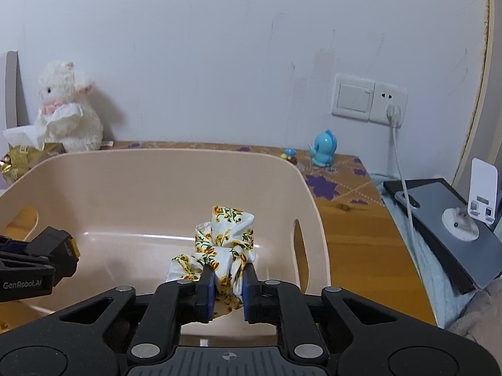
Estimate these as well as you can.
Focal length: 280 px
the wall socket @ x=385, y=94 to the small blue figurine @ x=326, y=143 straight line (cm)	19.2
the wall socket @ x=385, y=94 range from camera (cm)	49.0
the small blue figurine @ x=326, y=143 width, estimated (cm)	4.4
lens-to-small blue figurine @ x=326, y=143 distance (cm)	49.6
